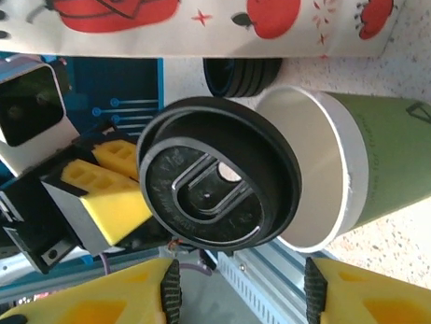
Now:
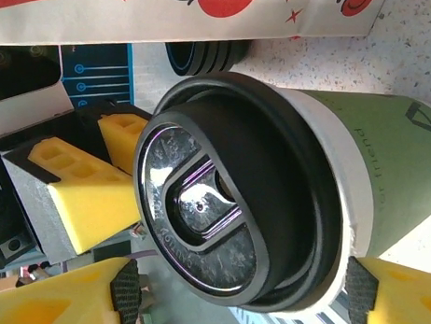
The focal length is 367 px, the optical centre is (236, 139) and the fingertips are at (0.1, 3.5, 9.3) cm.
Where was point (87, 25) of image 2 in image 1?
[176, 43]
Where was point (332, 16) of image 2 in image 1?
[352, 39]
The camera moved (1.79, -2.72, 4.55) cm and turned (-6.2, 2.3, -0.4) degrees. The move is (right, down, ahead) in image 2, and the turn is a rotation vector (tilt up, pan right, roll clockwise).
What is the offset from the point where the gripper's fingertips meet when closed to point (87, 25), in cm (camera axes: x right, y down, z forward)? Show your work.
Match in image 1: (176, 43)
Lens distortion: small
Without the rotation = (176, 43) rotated by (6.2, -2.3, 0.4) degrees = (159, -2)
Disparity in x = 159 - 87 = 72 px
Pixels from centre = 159 - 236 = -77 px
Depth = (focal length * move right - pixels from centre * move ahead) / disparity = (367 * 1.79 - (-77) * 4.55) / 72 = (656.93 - (-350.35)) / 72 = 1007.28 / 72 = 14.0 cm
Right of the camera = (x - centre x) * depth / focal length = (87 - 236) * 14.0 / 367 = -5.7 cm
Down from the camera = (y - centre y) * depth / focal length = (25 - 139) * 14.0 / 367 = -4.3 cm
Offset = (right, down, depth) - fingertips = (-5.7, -4.3, 14.0) - (0.1, 3.5, 9.3) = (-5.8, -7.8, 4.7) cm
Is that point where the fingertips would close? no
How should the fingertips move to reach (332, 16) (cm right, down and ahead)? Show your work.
Match in image 1: (352, 39)
Lens distortion: small
Without the rotation = (352, 39) rotated by (6.2, -2.3, 0.4) degrees = (341, -3)
Disparity in y = -3 - 16 = -19 px
Pixels from centre = -3 - 139 = -142 px
Depth = (focal length * move down - pixels from centre * move ahead) / disparity = (367 * (-2.72) - (-142) * 4.55) / (-19) = (-998.24 - (-646.1)) / (-19) = -352.14 / (-19) = 18.5 cm
Right of the camera = (x - centre x) * depth / focal length = (332 - 236) * 18.5 / 367 = 4.8 cm
Down from the camera = (y - centre y) * depth / focal length = (16 - 139) * 18.5 / 367 = -6.2 cm
Offset = (right, down, depth) - fingertips = (4.8, -6.2, 18.5) - (0.1, 3.5, 9.3) = (4.7, -9.7, 9.2) cm
Is that point where the fingertips would close? no
